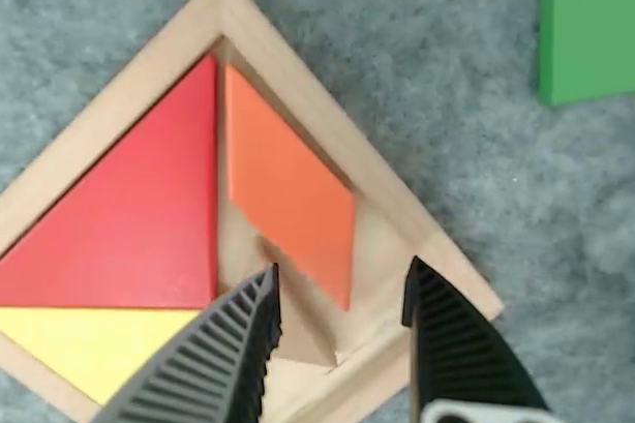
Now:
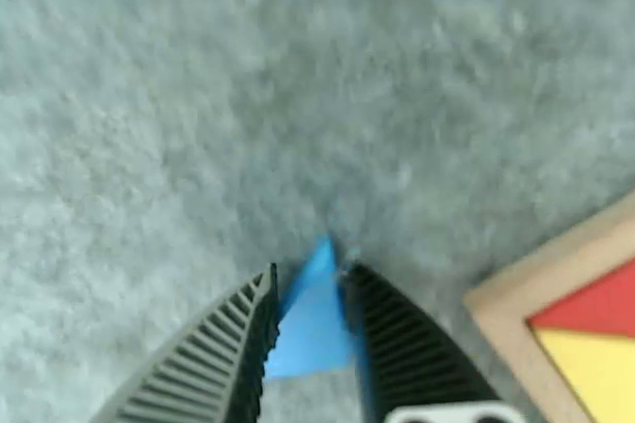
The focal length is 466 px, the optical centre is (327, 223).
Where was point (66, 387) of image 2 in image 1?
out of view
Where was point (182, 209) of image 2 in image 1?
out of view
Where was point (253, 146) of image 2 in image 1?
out of view
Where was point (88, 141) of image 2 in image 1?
out of view
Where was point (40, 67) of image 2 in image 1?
out of view
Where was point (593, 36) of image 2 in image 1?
out of view
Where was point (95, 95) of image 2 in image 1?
out of view
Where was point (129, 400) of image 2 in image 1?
on the gripper
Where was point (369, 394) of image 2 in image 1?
on the gripper
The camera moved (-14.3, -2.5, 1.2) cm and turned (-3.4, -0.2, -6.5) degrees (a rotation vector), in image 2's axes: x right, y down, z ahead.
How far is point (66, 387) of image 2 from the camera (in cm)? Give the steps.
In image 1: out of view, so can't triangulate
Depth ≈ 13.1 cm
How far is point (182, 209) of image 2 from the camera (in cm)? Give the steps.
In image 1: out of view, so can't triangulate
Depth ≈ 11.1 cm
